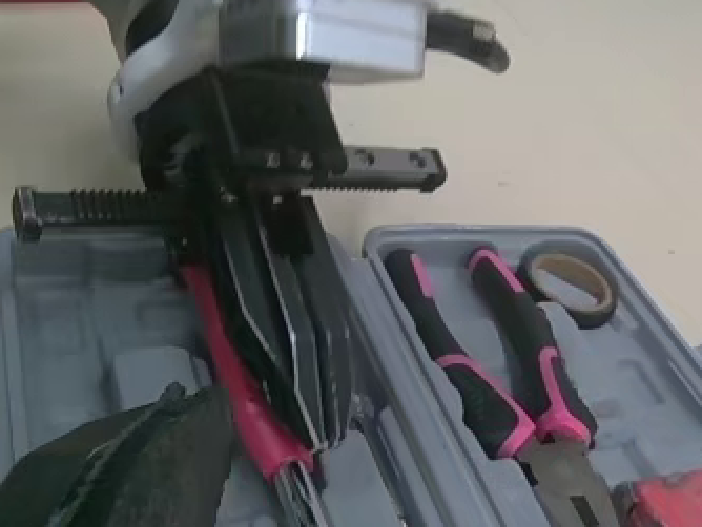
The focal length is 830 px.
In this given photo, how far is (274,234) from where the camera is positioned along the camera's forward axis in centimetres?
24.9

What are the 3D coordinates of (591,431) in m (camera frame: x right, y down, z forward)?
(0.082, 0.057, 0.274)

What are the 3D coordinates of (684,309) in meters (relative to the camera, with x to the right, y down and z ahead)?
(0.158, 0.021, 0.378)

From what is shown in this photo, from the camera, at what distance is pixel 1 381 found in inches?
9.48

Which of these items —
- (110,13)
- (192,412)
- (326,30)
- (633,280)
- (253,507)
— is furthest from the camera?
(633,280)

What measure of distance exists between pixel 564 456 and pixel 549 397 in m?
0.023

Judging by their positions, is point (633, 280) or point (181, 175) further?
point (633, 280)

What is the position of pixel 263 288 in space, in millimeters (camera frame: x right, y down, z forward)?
(-24, 7, 237)

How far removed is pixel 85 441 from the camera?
0.077m

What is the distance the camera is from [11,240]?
278mm

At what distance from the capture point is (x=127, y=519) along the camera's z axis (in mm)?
70

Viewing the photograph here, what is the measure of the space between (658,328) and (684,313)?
0.178ft

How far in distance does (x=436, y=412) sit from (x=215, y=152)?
0.103m

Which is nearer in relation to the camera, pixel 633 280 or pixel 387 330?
pixel 387 330

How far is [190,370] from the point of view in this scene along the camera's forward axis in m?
0.249

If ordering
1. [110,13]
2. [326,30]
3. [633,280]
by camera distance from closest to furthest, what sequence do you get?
[326,30], [110,13], [633,280]

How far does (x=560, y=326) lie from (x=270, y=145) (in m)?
0.144

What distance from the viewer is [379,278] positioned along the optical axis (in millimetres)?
311

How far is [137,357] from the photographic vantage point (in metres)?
0.248

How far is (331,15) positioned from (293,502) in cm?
12.7

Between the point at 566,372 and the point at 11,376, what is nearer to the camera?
the point at 11,376

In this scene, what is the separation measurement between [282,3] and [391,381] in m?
0.131

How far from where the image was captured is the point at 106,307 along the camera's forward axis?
27.9 cm
